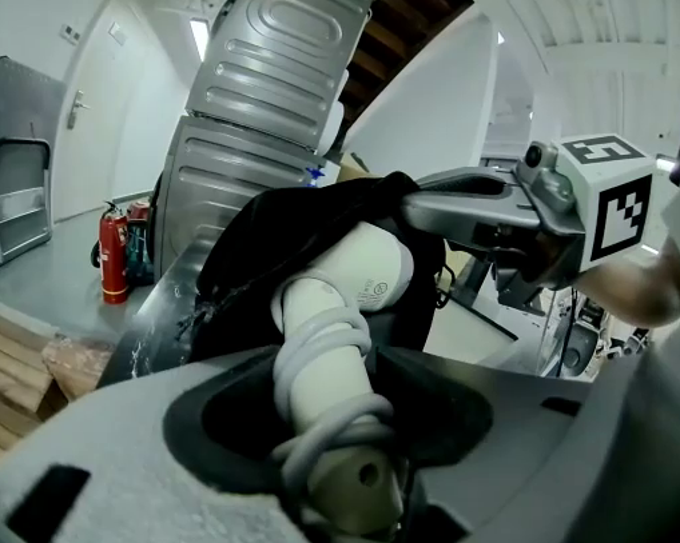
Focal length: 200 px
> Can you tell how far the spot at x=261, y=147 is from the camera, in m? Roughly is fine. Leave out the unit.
0.56
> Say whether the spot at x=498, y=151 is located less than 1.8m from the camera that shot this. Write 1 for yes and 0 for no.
0
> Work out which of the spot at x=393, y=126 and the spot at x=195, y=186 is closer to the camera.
spot at x=195, y=186
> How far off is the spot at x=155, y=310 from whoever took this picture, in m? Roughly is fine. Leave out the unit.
0.16
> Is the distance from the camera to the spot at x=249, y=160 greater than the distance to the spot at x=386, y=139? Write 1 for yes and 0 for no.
0
